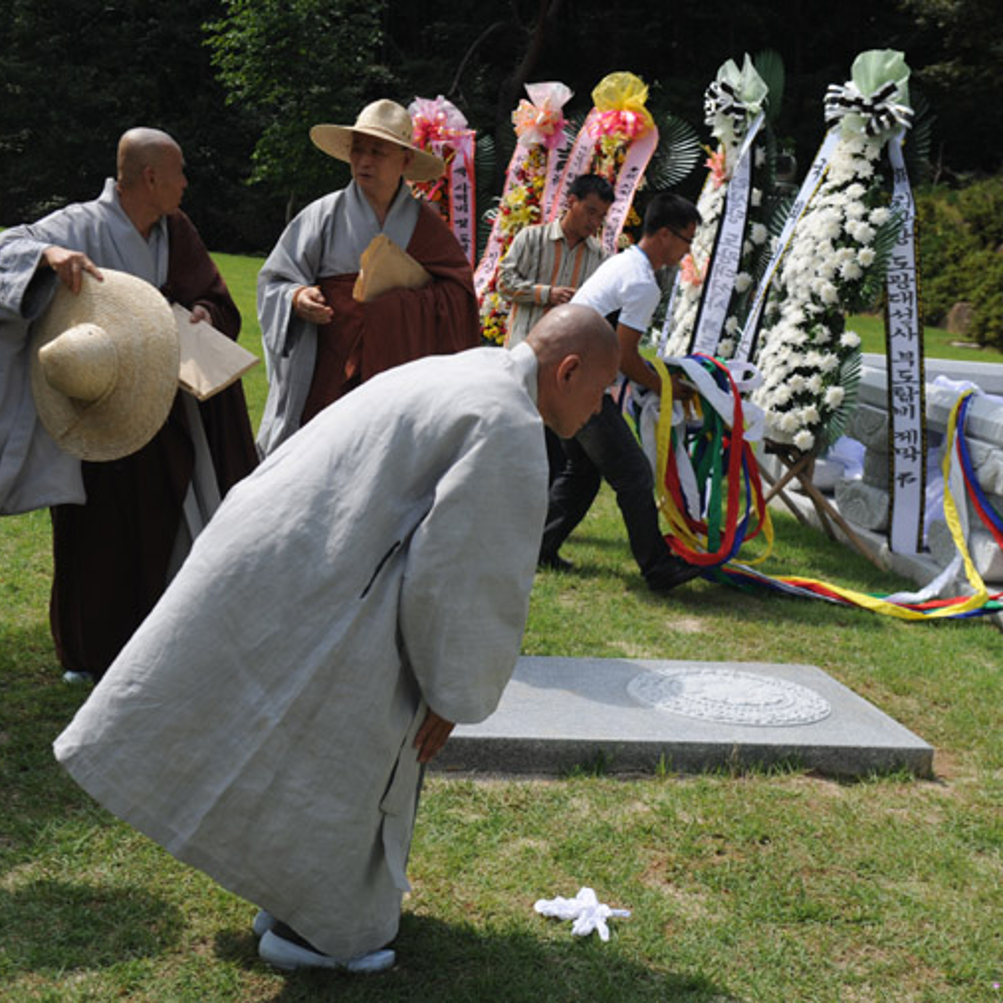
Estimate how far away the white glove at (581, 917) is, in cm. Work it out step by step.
Opposite edges: (539, 899), (608, 941)
Physical size ≈ 20.6 cm
Size in the image = √((608 − 539)² + (941 − 899)²) = 81 px
Focal length ≈ 1250 px
Depth = focal length × physical size / size in the image = 1250 × 20.6 / 81 = 317.9 cm
